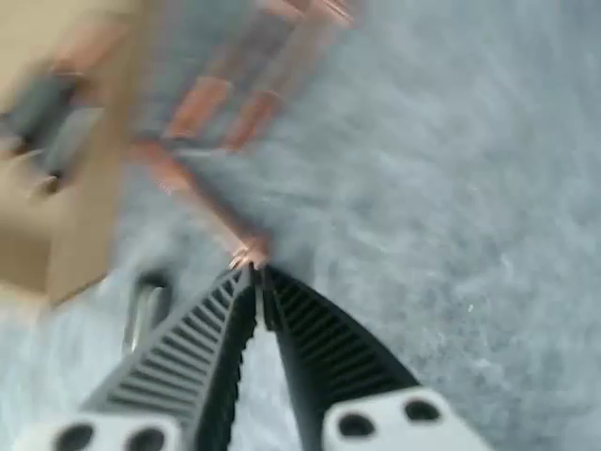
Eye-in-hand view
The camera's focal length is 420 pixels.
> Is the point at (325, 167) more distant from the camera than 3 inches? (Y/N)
Y
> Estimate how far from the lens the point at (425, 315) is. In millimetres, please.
~180 millimetres
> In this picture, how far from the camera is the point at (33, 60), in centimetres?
~20.4 centimetres
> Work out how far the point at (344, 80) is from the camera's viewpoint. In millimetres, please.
~163 millimetres
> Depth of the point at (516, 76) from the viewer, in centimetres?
~15.2 centimetres
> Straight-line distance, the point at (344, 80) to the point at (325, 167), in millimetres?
~34 millimetres
